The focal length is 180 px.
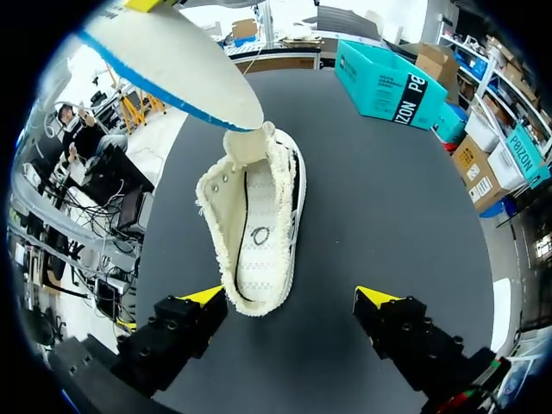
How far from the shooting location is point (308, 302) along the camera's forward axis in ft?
0.671

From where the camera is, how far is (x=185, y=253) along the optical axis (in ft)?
0.763

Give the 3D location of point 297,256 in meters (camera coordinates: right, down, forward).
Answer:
(0.013, 0.047, 0.228)

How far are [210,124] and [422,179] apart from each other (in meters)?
0.476

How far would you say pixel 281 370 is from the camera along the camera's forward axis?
167mm

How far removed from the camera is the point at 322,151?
305 millimetres

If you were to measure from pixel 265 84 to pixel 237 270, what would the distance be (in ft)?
1.744

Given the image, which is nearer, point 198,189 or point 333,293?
point 198,189

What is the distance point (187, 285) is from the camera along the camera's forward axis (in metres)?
0.213

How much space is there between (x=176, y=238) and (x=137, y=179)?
126.5 cm

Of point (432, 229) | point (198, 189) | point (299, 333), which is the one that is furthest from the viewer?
point (432, 229)

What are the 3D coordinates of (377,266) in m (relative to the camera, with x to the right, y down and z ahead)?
(0.121, 0.062, 0.219)

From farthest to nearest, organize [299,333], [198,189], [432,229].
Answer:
1. [432,229]
2. [299,333]
3. [198,189]

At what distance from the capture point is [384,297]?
7.7 cm

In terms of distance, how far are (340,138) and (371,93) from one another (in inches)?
5.76

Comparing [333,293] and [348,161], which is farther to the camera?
[348,161]

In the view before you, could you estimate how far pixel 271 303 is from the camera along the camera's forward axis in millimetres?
163

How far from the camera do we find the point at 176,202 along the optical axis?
0.270 metres

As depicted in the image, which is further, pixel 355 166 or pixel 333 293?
pixel 355 166

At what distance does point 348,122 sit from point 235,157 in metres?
0.294

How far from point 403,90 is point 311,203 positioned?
0.346m

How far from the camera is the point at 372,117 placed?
359 millimetres

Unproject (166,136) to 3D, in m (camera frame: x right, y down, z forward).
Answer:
(-1.458, -0.994, 1.641)
